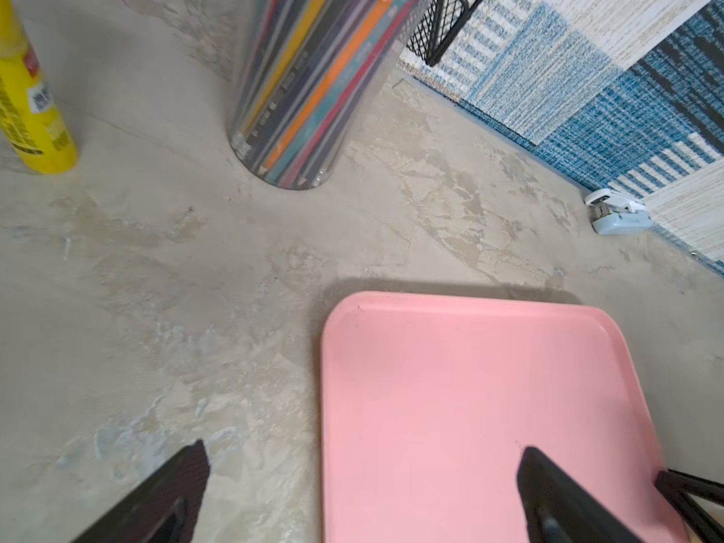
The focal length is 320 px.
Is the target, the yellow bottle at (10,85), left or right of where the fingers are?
Going by the photo, left.
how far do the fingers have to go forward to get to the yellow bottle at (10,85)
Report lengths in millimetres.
86 millimetres forward.
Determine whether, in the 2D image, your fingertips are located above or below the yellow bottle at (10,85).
The fingertips appear below the yellow bottle at (10,85) in the 2D image.
